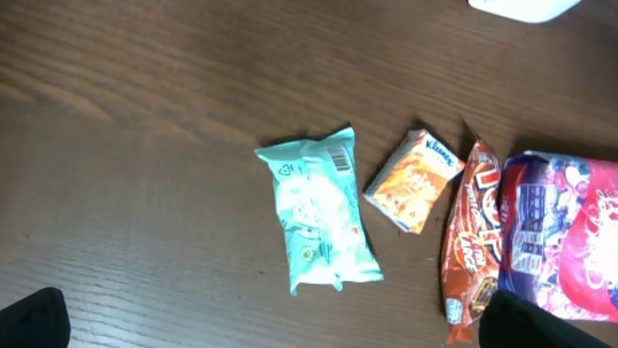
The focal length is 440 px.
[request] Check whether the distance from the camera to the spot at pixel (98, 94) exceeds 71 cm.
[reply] no
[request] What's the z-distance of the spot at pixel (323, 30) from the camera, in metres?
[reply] 0.377 m, roughly.
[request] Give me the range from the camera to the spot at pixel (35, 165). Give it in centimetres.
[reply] Estimated at 31.6 cm.
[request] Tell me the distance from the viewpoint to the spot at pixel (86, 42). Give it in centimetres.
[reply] It's roughly 32.7 cm from the lens.
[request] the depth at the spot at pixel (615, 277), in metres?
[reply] That's 0.370 m.
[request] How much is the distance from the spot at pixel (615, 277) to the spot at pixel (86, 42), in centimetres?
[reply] Roughly 46.4 cm.
